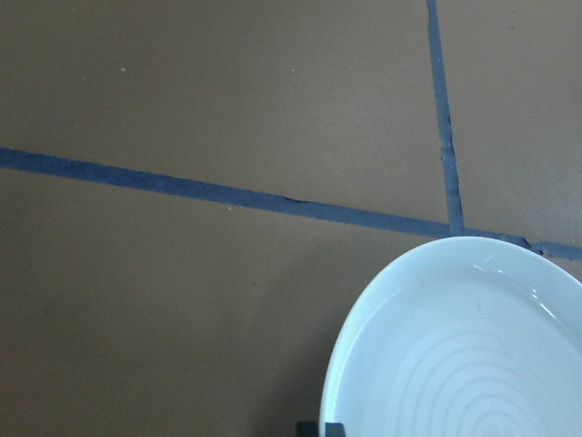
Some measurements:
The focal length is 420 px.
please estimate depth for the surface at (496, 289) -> around 22.4 cm
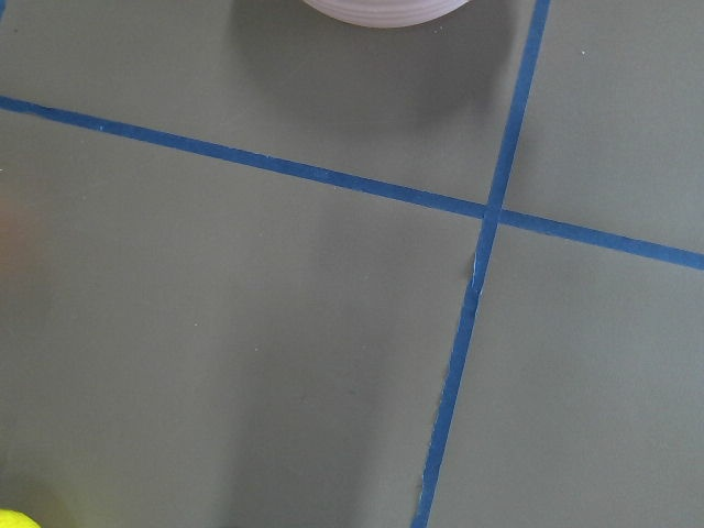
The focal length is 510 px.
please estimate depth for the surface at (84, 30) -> around 38.5 cm
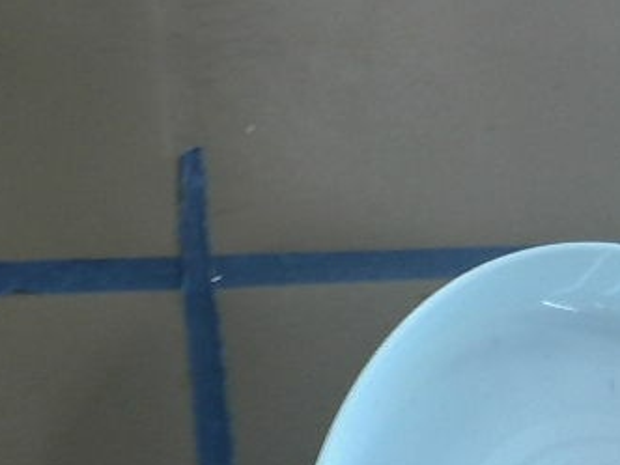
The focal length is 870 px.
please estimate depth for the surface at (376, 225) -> around 26.4 cm
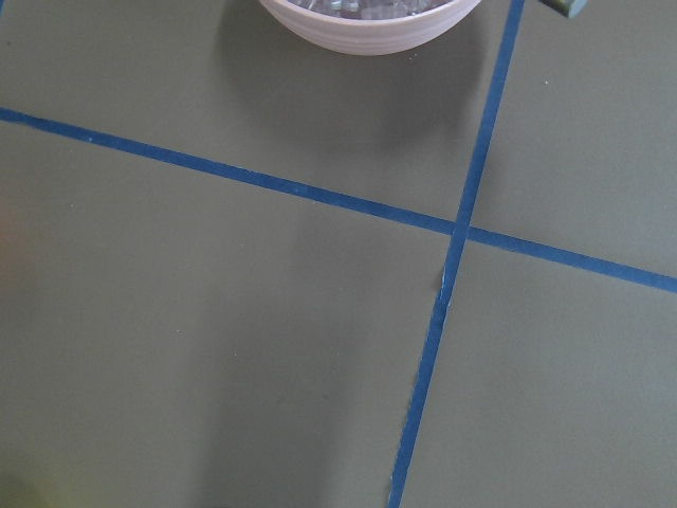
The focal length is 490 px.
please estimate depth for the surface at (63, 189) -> around 37.3 cm
